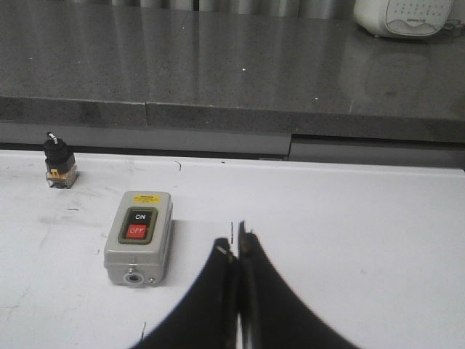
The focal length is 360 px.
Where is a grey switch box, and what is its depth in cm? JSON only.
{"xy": [138, 241], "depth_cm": 35.2}
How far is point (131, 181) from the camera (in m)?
0.518
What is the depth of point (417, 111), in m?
0.543
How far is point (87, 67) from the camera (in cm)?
61.9
